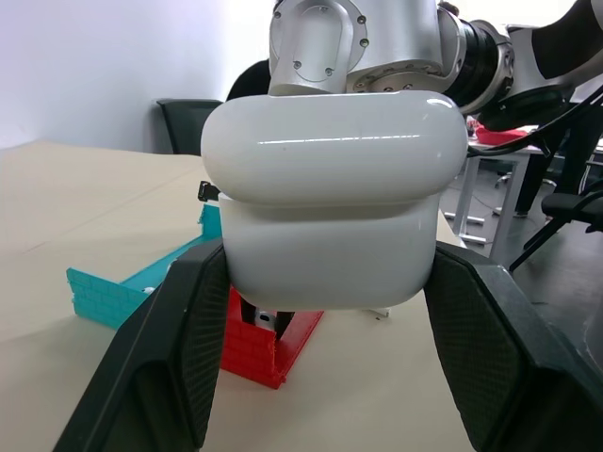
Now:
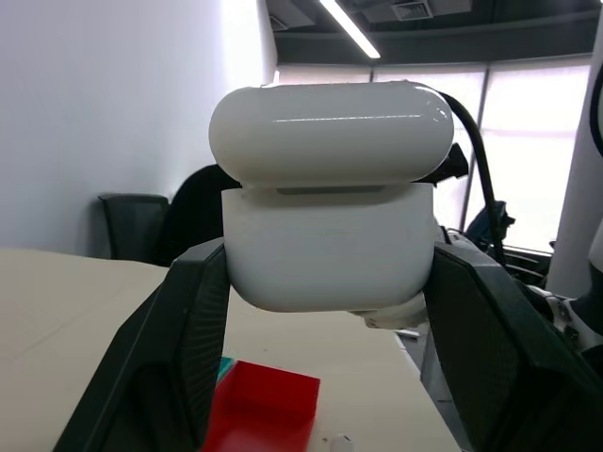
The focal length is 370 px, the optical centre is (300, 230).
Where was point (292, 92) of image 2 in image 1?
moved
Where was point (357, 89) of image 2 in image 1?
moved
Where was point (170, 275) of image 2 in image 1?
on the gripper
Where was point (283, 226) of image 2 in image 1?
moved
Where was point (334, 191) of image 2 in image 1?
moved
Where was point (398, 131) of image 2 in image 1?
moved
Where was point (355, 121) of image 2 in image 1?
moved
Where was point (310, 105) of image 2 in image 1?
moved
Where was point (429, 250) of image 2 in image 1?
on the gripper
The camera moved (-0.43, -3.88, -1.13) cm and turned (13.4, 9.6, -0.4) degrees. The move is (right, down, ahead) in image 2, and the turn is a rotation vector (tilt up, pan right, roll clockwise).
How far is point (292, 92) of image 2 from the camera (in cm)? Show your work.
Same point in image 1: it moved, so can't triangulate
Depth by eye ≈ 7.5 cm
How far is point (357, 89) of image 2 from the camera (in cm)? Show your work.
Same point in image 1: it moved, so can't triangulate
Depth by eye ≈ 7.5 cm
